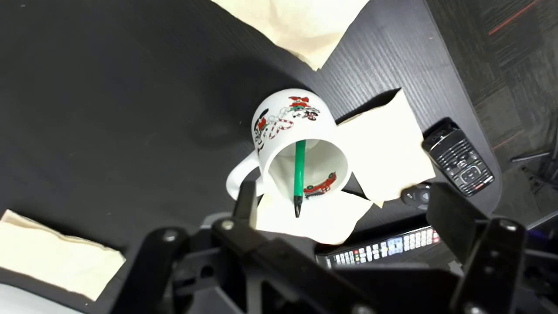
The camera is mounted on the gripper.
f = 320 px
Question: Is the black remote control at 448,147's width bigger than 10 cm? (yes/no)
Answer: no

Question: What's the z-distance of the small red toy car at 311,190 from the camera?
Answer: 35.4 cm

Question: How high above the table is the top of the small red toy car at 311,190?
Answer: 9.5 cm

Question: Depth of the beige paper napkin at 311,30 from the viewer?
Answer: 34.2 cm

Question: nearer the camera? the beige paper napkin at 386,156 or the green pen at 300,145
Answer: the green pen

